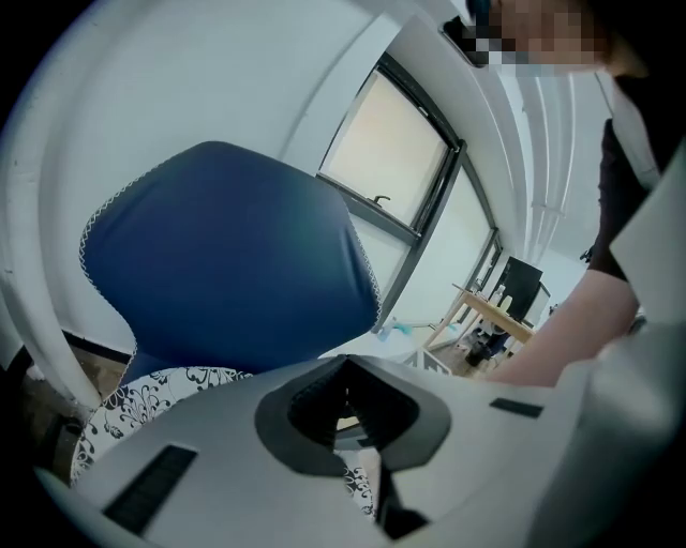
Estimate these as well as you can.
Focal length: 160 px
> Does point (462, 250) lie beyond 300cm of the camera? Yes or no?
No
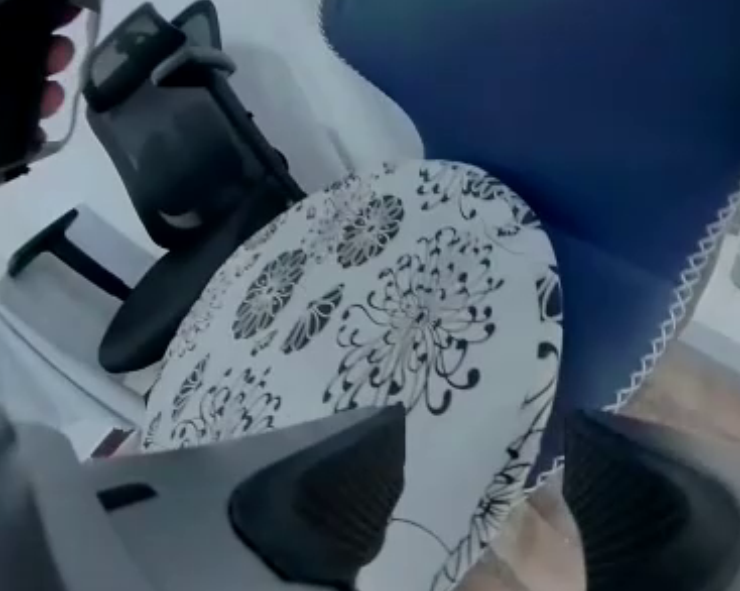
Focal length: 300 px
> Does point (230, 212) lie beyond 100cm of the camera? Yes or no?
No
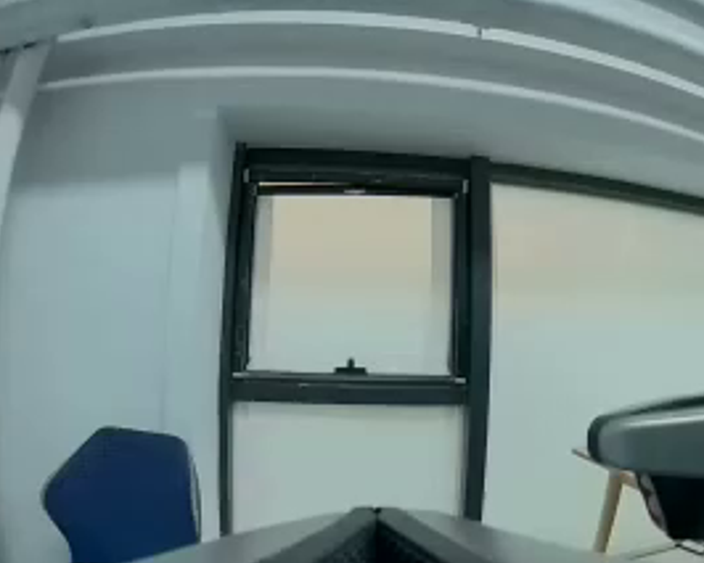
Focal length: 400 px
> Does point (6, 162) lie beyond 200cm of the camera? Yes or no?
No
